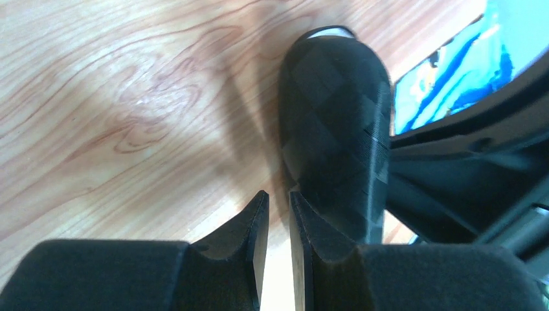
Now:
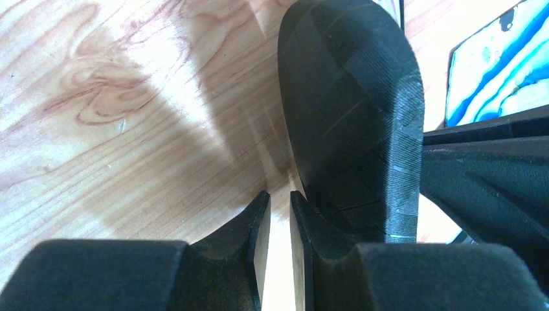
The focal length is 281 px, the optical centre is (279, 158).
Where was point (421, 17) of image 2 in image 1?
hidden
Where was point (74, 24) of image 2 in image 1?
[119, 80]
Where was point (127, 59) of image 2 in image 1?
[154, 103]
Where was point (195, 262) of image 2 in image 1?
on the gripper
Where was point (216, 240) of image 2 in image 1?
on the gripper
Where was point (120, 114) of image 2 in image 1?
[146, 144]
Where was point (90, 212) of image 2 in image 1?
[119, 223]
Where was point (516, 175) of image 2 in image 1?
[436, 177]
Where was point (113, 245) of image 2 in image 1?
on the gripper
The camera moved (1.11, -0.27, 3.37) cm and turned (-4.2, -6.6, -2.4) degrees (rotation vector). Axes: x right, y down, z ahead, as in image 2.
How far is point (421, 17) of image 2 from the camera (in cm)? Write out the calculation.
Match in image 1: hidden, so can't triangulate
Depth by eye ~ 17.0 cm
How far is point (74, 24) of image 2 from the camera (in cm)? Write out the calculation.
Match in image 1: (119, 80)
Lens distortion: small
Without the rotation = (119, 80) rotated by (4.2, 6.6, 2.4) degrees = (160, 57)
Disparity in x = 160 - 74 = 86 px
Pixels from centre = 160 - 279 = -119 px
Depth = (focal length * move right - pixels from centre * move ahead) / disparity = (281 * 1.11 - (-119) * 3.37) / 86 = (311.91 - (-401.03)) / 86 = 712.94 / 86 = 8.3 cm
